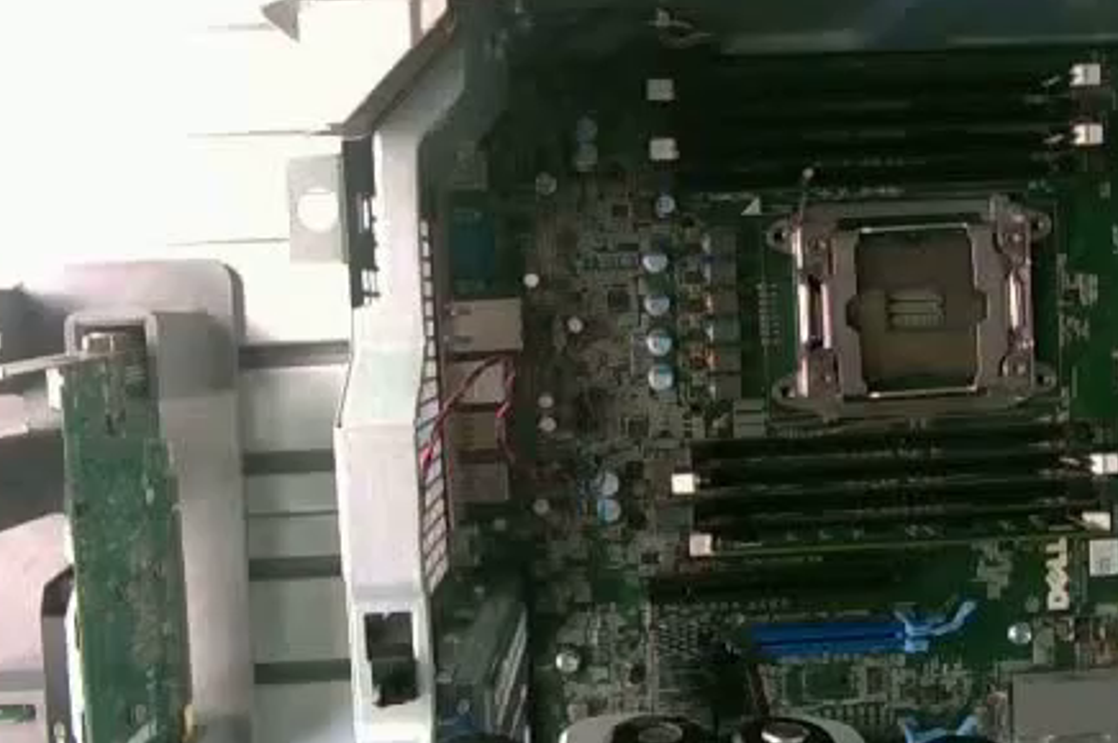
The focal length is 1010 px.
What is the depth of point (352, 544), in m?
0.21
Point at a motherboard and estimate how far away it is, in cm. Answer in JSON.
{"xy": [867, 375], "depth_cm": 36.0}
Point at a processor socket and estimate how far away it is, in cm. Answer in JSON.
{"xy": [911, 290], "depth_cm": 36.1}
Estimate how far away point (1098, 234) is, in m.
0.36
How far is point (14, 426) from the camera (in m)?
0.37
